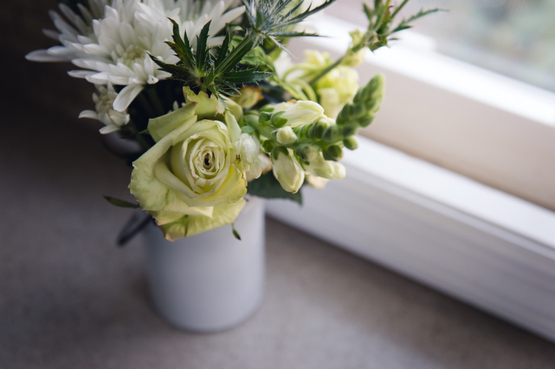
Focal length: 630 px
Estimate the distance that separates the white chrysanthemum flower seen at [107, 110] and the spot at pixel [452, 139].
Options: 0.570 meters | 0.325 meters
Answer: 0.325 meters
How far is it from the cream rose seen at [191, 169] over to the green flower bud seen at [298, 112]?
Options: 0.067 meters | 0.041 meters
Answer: 0.067 meters
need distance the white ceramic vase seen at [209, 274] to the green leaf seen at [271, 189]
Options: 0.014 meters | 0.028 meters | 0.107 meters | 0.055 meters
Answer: 0.107 meters
